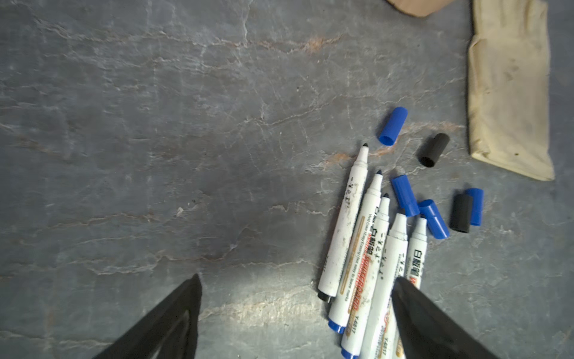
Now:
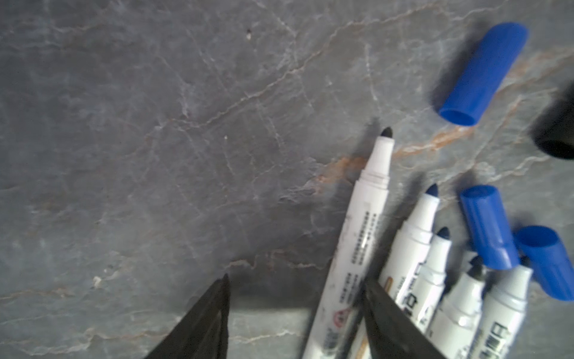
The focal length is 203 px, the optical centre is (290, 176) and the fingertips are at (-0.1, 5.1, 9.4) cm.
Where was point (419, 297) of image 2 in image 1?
[378, 229]
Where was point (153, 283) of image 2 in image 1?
[220, 216]
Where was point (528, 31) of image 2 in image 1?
[408, 113]
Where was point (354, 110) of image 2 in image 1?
[342, 131]
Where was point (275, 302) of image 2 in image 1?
[297, 236]
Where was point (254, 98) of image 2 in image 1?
[297, 117]
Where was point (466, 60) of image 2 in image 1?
[387, 119]
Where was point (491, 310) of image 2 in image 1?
[413, 243]
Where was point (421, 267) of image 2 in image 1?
[377, 210]
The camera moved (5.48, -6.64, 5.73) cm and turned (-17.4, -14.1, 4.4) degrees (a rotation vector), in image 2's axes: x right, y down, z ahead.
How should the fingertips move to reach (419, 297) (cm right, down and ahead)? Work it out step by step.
Match in image 1: (378, 229)
Lens distortion: small
Corrected for the turn = (378, 229) rotated by (17.4, 14.1, -4.4) degrees = (444, 159)
Shift in y = 159 - 297 = -138 px
Pixels from centre = 159 - 176 = -17 px
Depth = (focal length * move down - pixels from centre * move ahead) / shift = (203 * (-6.64) - (-17) * 5.73) / (-138) = (-1347.92 - (-97.41)) / (-138) = -1250.51 / (-138) = 9.1 cm
Right of the camera: about 5.8 cm
Down from the camera: about 5.1 cm
From the fingertips = (right, down, depth) - fingertips = (5.8, 5.1, 9.1) - (-0.1, 5.1, 9.4) = (5.9, 0.0, -0.3) cm
Between the fingers? no
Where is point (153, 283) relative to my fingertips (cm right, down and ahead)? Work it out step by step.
Match in image 1: (220, 216)
Lens distortion: small
Corrected for the turn = (220, 216) rotated by (17.4, 14.1, -4.4) degrees = (274, 156)
Shift in y = 156 - 283 = -127 px
Pixels from centre = 156 - 176 = -20 px
Depth = (focal length * move down - pixels from centre * move ahead) / shift = (203 * (-6.64) - (-20) * 5.73) / (-127) = (-1347.92 - (-114.6)) / (-127) = -1233.32 / (-127) = 9.7 cm
Right of the camera: about -6.7 cm
Down from the camera: about 4.8 cm
From the fingertips = (right, down, depth) - fingertips = (-6.7, 4.8, 9.7) - (-0.1, 5.1, 9.4) = (-6.6, -0.3, 0.3) cm
Between the fingers? no
